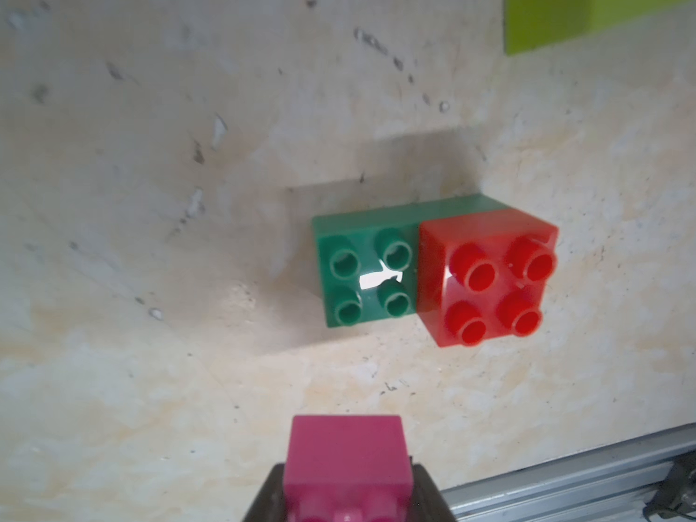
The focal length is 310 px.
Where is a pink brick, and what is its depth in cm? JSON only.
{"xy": [348, 470], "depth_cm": 7.8}
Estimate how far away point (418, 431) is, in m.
0.168
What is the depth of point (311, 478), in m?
0.076
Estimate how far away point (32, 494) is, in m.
0.147
